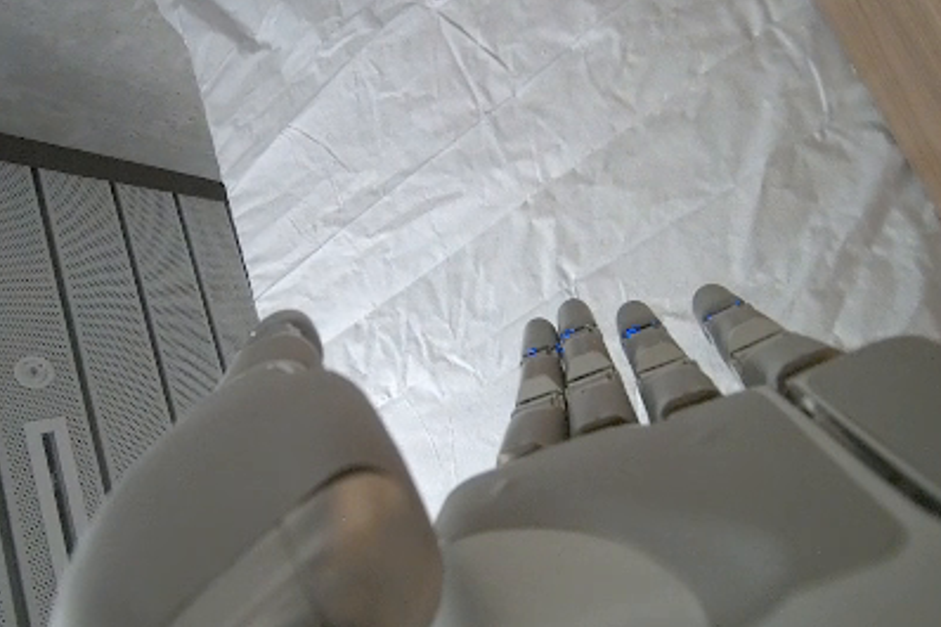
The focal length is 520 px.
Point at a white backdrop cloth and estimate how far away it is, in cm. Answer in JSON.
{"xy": [537, 102], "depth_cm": 64.6}
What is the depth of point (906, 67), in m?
0.421
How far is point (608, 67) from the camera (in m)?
0.610
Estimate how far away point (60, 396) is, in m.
1.237
